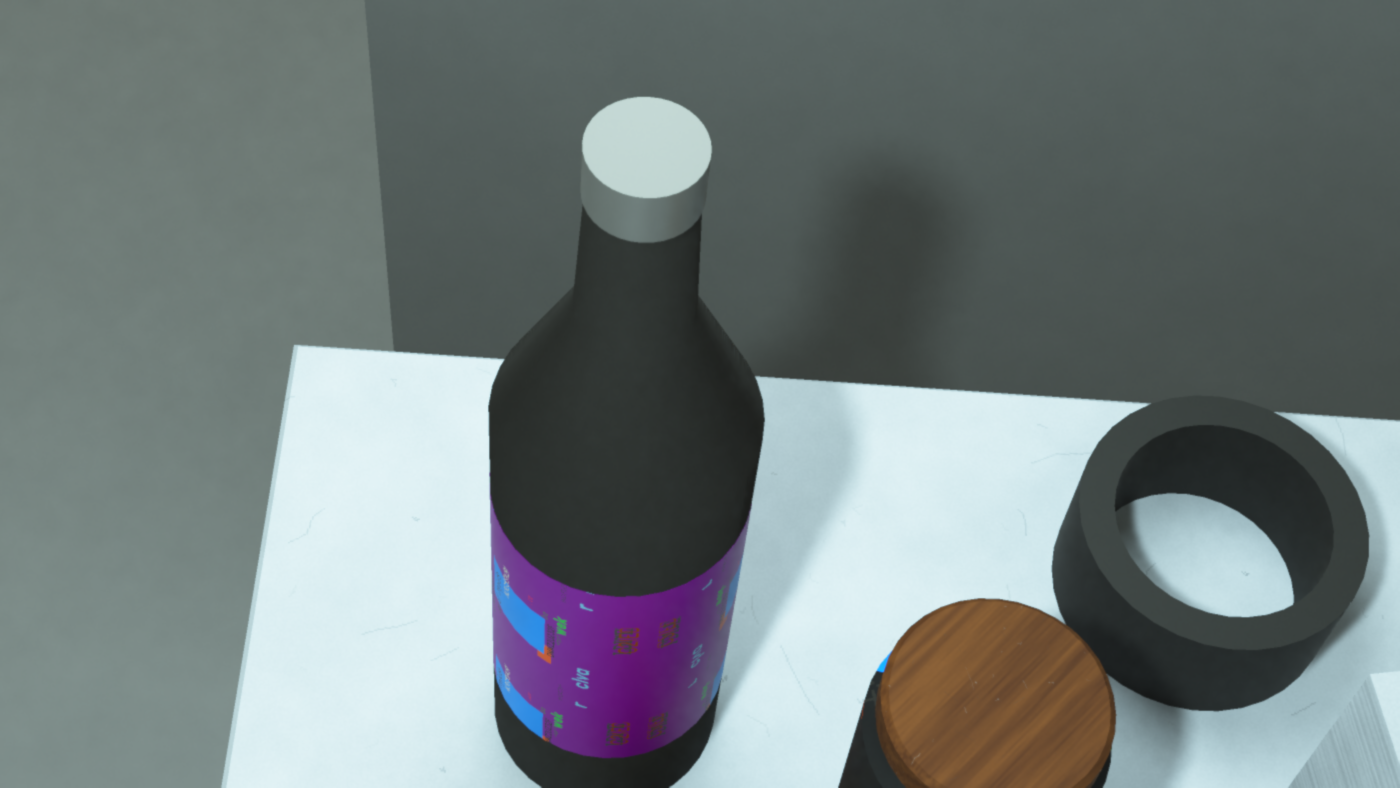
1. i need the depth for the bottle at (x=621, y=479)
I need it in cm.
roughly 58.6 cm
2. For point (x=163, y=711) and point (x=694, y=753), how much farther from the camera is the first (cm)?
roughly 96.8 cm
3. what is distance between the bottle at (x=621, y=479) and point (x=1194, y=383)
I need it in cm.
roughly 79.3 cm
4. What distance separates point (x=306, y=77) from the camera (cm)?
roughly 206.9 cm
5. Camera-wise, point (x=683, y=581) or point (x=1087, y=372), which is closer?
point (x=683, y=581)
